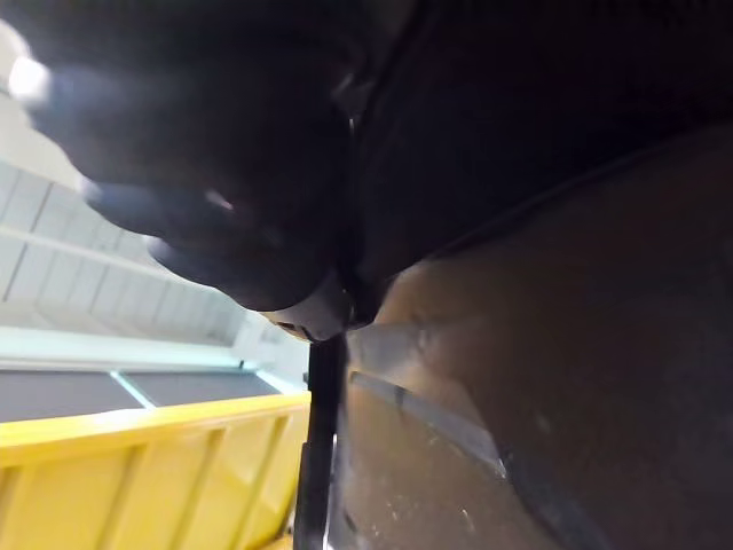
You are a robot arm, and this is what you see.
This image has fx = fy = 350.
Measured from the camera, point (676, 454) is 6 cm away.
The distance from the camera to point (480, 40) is 6 cm.
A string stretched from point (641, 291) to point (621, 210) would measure 2 cm.
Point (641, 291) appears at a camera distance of 7 cm.
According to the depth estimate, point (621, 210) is 6 cm from the camera.
